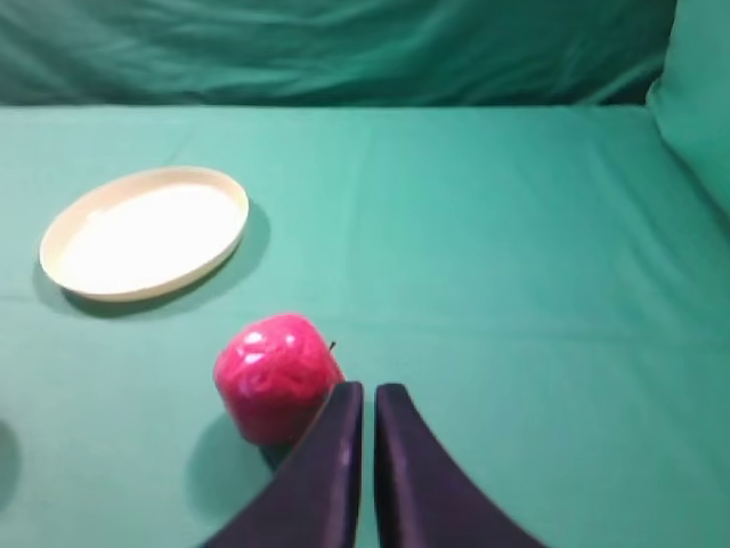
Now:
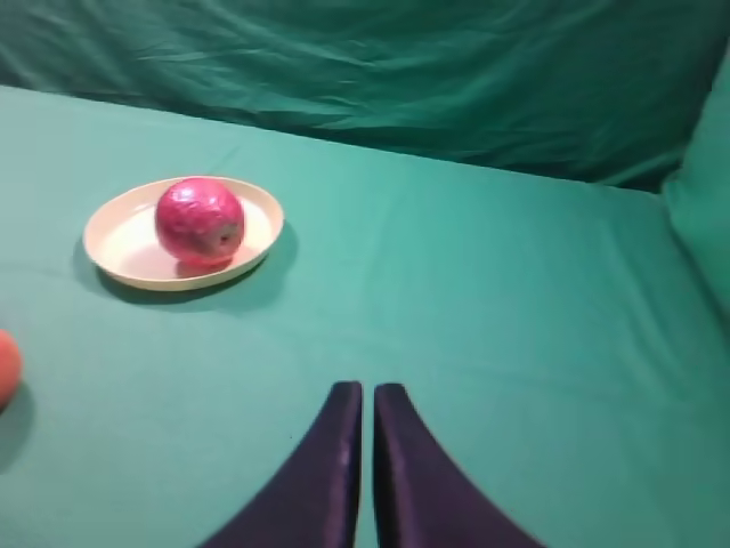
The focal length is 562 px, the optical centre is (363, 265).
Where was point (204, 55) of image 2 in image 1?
[136, 41]
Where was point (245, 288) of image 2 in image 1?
[221, 282]
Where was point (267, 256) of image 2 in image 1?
[239, 243]
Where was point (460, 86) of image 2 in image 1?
[414, 25]
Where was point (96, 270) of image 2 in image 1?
[60, 289]
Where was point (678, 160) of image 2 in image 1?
[659, 66]
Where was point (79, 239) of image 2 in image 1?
[36, 261]
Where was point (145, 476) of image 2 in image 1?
[142, 507]
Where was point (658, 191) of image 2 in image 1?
[644, 102]
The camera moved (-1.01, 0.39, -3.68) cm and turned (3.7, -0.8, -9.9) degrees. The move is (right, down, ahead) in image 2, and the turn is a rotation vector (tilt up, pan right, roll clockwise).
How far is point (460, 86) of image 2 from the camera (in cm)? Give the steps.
In image 1: (414, 25)
Lens distortion: small
Corrected for the turn = (414, 25) rotated by (-3.7, 0.8, 9.9) degrees = (457, 79)
Shift in y = 79 - 86 = -7 px, too small to triangulate
Depth by eye ~ 71.4 cm
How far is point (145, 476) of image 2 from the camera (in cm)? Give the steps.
In image 1: (142, 507)
Lens distortion: small
Corrected for the turn = (142, 507) rotated by (-3.7, 0.8, 9.9) degrees = (103, 507)
Shift in x = 103 - 145 = -42 px
Pixels from centre = 103 - 363 = -260 px
Depth = (focal length * move right - pixels from centre * move ahead) / shift = (562 * (-1.01) - (-260) * (-3.68)) / (-42) = (-567.62 - 956.8) / (-42) = -1524.42 / (-42) = 36.3 cm
